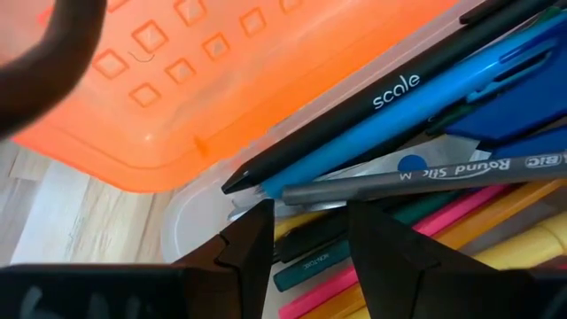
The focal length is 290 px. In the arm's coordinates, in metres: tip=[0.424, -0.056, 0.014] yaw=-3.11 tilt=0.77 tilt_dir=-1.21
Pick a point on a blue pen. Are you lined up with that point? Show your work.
Blue pen: at (416, 111)
Going straight down, the gripper lands at: (312, 212)
Error right in the image ~ 0.042 m
Error up in the image ~ 0.033 m
Image right, in the arm's axes = (cos(yaw), sin(yaw)) = (cos(-3.11), sin(-3.11)) = (-1.000, -0.032)
Image up, in the arm's axes = (-sin(yaw), cos(yaw)) = (0.032, -1.000)
Move = error right * image right + error up * image up = 0.042 * (-1.000, -0.032) + 0.033 * (0.032, -1.000) = (-0.041, -0.034) m
New position = tip + move = (0.424, -0.056) + (-0.041, -0.034) = (0.383, -0.090) m
Distance to move = sqrt((-0.041)**2 + (-0.034)**2) = 0.053 m
Lined up (within 0.02 m)? 0.053 >= 0.02, so no
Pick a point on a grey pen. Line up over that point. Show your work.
Grey pen: at (425, 177)
Going straight down, the gripper lands at: (312, 212)
Error right in the image ~ 0.040 m
Error up in the image ~ 0.007 m
Image right, in the arm's axes = (cos(yaw), sin(yaw)) = (cos(-3.11), sin(-3.11)) = (-1.000, -0.032)
Image up, in the arm's axes = (-sin(yaw), cos(yaw)) = (0.032, -1.000)
Move = error right * image right + error up * image up = 0.040 * (-1.000, -0.032) + 0.007 * (0.032, -1.000) = (-0.040, -0.008) m
New position = tip + move = (0.424, -0.056) + (-0.040, -0.008) = (0.384, -0.064) m
Distance to move = sqrt((-0.040)**2 + (-0.008)**2) = 0.041 m
Lined up already (within 0.02 m)? 0.041 >= 0.02, so no
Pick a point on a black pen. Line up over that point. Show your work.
Black pen: at (372, 97)
Going straight down, the gripper lands at: (312, 212)
Error right in the image ~ 0.027 m
Error up in the image ~ 0.039 m
Image right, in the arm's axes = (cos(yaw), sin(yaw)) = (cos(-3.11), sin(-3.11)) = (-1.000, -0.032)
Image up, in the arm's axes = (-sin(yaw), cos(yaw)) = (0.032, -1.000)
Move = error right * image right + error up * image up = 0.027 * (-1.000, -0.032) + 0.039 * (0.032, -1.000) = (-0.026, -0.040) m
New position = tip + move = (0.424, -0.056) + (-0.026, -0.040) = (0.398, -0.096) m
Distance to move = sqrt((-0.026)**2 + (-0.040)**2) = 0.048 m
Lined up already (within 0.02 m)? 0.048 >= 0.02, so no
